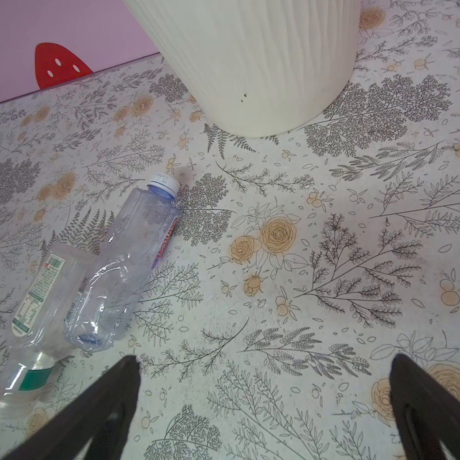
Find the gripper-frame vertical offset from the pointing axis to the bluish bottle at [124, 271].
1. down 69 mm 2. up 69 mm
1
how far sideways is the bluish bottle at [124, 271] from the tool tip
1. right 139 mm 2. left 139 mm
2
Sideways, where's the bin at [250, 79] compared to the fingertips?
left 10 mm
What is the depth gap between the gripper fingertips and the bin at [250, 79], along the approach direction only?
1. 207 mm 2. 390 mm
1
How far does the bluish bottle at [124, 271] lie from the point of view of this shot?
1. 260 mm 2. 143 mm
1
